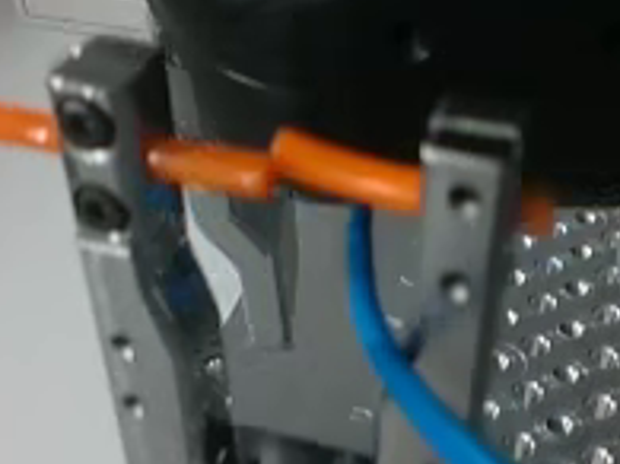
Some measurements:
Which is closer to the camera if you compare the point at column 583, row 243 and the point at column 580, row 424? Reply in plain English. -> The point at column 580, row 424 is nearer the lens.
Is the point at column 46, row 303 nearer the camera than the point at column 100, row 106 is? (yes/no) -> No.
how far the point at column 399, row 440 from the point at column 551, row 281
Reply in plain English. -> Around 0.238 m, point to point.
For the point at column 551, row 281 and the point at column 443, row 128, whose distance to the camera is larger? Reply in plain English. -> The point at column 551, row 281 is further.
